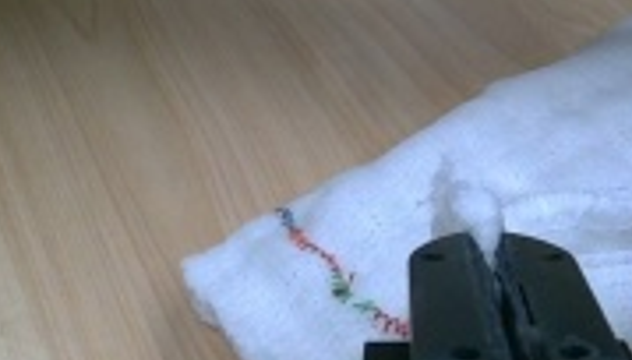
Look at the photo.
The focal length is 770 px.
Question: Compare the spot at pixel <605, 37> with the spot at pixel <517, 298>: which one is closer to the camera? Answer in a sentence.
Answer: It looks like the spot at pixel <517, 298> is nearer.

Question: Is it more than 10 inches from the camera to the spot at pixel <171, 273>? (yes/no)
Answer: no

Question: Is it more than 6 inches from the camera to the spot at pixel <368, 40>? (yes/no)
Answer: yes

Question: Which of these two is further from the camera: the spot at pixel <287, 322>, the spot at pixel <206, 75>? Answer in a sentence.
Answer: The spot at pixel <206, 75> is further away.

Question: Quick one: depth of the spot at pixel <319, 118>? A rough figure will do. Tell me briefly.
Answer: Roughly 9 inches.

